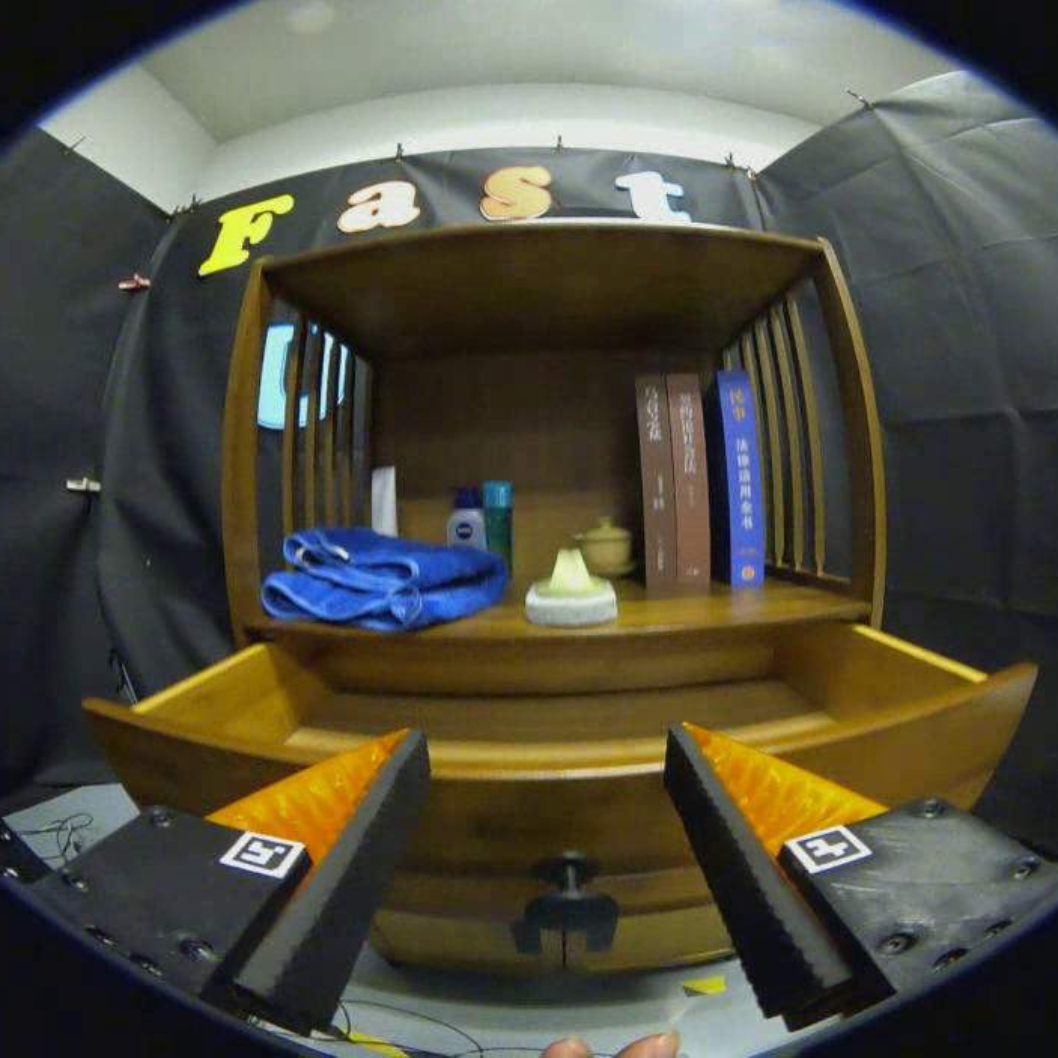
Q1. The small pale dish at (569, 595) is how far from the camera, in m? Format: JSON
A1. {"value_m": 0.381}

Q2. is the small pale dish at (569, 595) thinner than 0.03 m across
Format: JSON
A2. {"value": false}

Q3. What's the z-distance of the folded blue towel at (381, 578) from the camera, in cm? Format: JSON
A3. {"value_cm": 38.7}

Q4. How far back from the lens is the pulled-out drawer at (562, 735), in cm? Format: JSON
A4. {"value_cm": 37.6}

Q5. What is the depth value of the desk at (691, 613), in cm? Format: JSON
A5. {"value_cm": 39.2}

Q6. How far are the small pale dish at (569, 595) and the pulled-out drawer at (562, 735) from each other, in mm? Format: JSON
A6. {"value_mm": 135}

